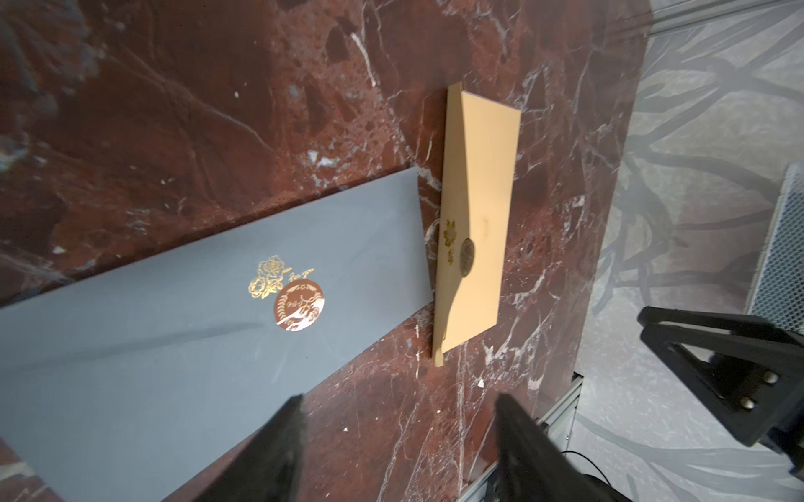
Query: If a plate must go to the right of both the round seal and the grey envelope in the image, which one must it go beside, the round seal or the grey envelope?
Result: The round seal
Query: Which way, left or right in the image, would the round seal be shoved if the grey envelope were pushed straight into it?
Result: Right
